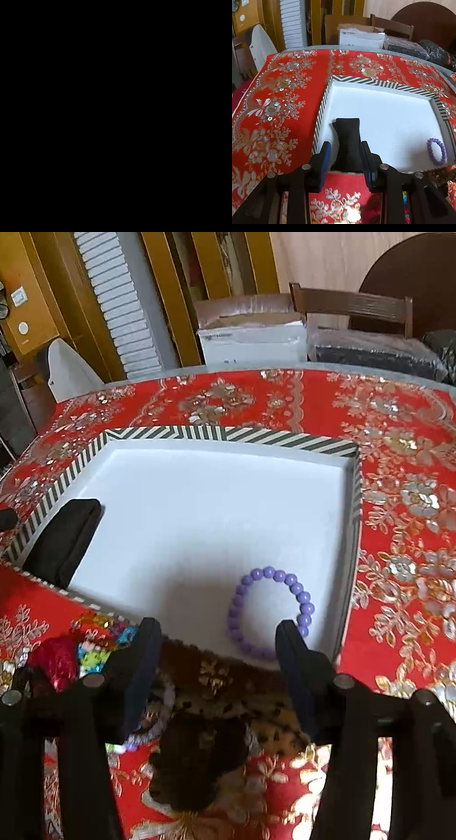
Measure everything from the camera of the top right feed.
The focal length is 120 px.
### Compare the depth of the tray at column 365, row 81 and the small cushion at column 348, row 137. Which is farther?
tray

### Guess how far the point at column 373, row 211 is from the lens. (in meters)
0.129

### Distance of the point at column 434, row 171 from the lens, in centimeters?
17.7

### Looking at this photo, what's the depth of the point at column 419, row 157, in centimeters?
20.2

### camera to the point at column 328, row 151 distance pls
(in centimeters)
10.6

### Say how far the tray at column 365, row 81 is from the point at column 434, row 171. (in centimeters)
28.2

